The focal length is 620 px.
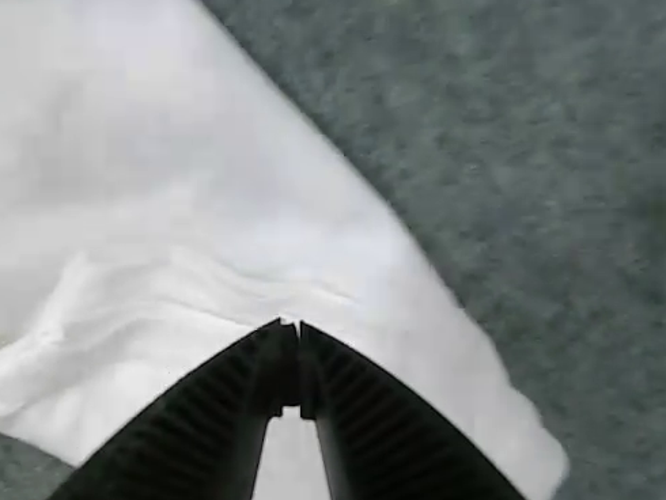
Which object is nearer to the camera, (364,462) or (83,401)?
(364,462)

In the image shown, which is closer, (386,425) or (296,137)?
(386,425)

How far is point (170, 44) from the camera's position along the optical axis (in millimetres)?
172

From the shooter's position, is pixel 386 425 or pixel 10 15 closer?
pixel 386 425

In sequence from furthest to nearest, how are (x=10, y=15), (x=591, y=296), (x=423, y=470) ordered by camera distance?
(x=591, y=296), (x=10, y=15), (x=423, y=470)

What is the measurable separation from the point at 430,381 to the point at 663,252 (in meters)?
0.09

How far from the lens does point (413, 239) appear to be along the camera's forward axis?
0.19 m

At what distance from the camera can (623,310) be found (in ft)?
0.69

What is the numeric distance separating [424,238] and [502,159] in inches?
1.33

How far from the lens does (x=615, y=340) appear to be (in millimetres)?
214

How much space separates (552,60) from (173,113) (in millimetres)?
112

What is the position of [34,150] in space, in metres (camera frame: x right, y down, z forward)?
(-0.084, -0.028, 0.175)

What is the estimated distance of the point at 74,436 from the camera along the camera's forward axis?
193mm

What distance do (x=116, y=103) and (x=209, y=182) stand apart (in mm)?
33

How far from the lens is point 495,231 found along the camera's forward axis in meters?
0.20

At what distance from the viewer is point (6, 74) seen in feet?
0.55

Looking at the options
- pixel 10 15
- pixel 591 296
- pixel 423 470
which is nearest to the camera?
pixel 423 470

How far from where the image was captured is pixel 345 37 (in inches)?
6.93

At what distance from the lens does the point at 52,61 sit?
17.0 cm

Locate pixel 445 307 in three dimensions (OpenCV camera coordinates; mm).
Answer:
(36, 19, 198)

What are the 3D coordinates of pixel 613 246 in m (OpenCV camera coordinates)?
(0.093, -0.001, 0.204)

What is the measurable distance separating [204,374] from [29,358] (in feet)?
0.32

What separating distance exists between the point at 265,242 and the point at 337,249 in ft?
0.07
